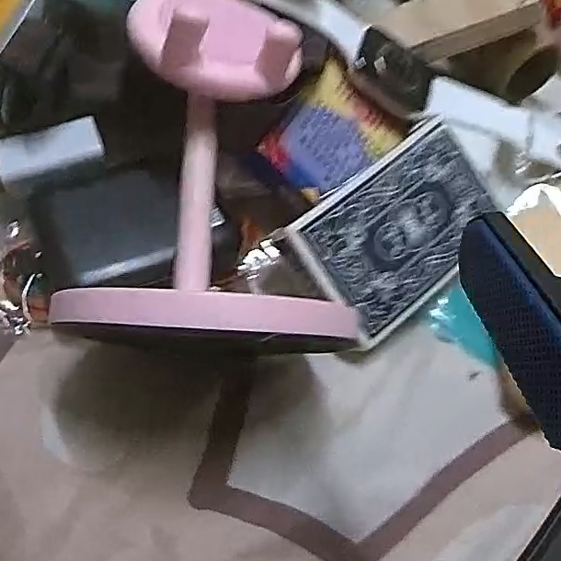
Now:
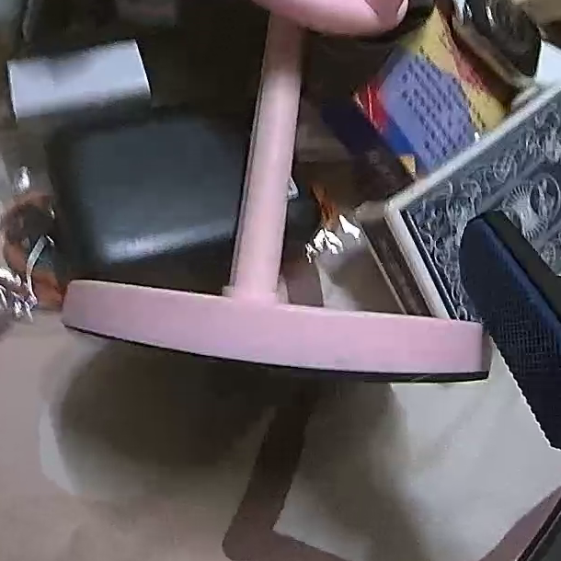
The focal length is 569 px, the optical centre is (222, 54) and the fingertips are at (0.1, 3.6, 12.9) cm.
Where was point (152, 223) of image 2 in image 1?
[113, 252]
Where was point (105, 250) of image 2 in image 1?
[79, 276]
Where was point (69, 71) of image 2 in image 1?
[41, 144]
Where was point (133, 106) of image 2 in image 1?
[92, 166]
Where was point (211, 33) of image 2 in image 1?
[148, 104]
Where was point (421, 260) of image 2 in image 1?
[318, 267]
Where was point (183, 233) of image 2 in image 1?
[137, 257]
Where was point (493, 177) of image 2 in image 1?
[379, 199]
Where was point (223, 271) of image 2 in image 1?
[171, 285]
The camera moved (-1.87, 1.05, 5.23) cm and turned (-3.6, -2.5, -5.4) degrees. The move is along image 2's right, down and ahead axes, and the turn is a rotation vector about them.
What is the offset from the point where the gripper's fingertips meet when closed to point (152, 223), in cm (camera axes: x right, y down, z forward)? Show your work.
Match in image 1: (113, 252)
Lens distortion: too large to triangulate
Depth by eye ≈ 15.3 cm
Right of the camera ≈ -2.0 cm
Down from the camera ≈ 4.7 cm
From the fingertips = (right, down, depth) - fingertips = (-2.0, 4.7, 15.3) - (0.1, 3.6, 12.9) = (-2.1, 1.1, 2.4) cm
Is that point where the fingertips would close? no
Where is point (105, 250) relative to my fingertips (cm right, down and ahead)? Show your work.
Match in image 1: (79, 276)
Lens distortion: too large to triangulate
Depth by eye ≈ 14.5 cm
Right of the camera ≈ -3.2 cm
Down from the camera ≈ 5.3 cm
From the fingertips = (right, down, depth) - fingertips = (-3.2, 5.3, 14.5) - (0.1, 3.6, 12.9) = (-3.3, 1.7, 1.6) cm
Is that point where the fingertips would close? no
